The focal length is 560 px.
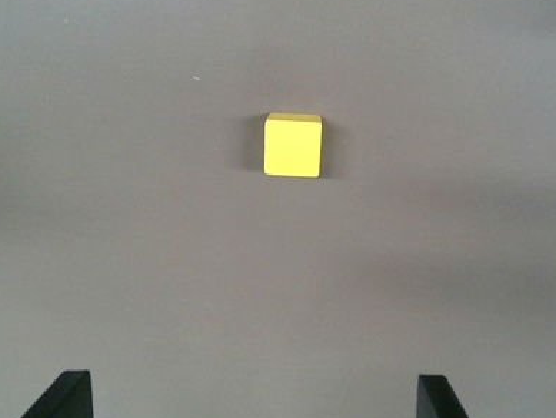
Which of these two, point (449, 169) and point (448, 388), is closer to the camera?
point (448, 388)

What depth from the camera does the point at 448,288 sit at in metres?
0.580

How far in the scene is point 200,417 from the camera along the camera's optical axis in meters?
0.648

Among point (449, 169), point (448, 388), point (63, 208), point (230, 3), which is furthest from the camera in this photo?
point (63, 208)

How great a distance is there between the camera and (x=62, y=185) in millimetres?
569

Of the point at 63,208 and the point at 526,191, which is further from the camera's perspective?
the point at 63,208

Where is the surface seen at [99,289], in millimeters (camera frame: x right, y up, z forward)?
(-192, -86, 604)

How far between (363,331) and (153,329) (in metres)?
0.229

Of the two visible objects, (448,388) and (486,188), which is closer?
(448,388)

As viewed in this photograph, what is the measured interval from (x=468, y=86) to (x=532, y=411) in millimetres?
377

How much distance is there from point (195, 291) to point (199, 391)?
125 millimetres

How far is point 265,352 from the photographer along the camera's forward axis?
0.616 meters

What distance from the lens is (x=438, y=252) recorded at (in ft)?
1.863

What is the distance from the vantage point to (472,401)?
0.621 meters

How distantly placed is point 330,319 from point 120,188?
0.260 m

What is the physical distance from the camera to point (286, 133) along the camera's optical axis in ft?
1.631

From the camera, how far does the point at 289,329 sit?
0.606m

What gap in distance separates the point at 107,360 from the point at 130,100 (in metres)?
0.293

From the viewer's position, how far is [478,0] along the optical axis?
48.8 centimetres

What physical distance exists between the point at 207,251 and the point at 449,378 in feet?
0.989

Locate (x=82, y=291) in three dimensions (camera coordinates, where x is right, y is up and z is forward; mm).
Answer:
(-211, -88, 606)

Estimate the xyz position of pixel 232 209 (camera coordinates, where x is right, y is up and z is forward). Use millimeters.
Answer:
(-46, 0, 566)

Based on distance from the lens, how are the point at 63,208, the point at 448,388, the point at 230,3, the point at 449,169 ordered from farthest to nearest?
the point at 63,208 → the point at 449,169 → the point at 230,3 → the point at 448,388
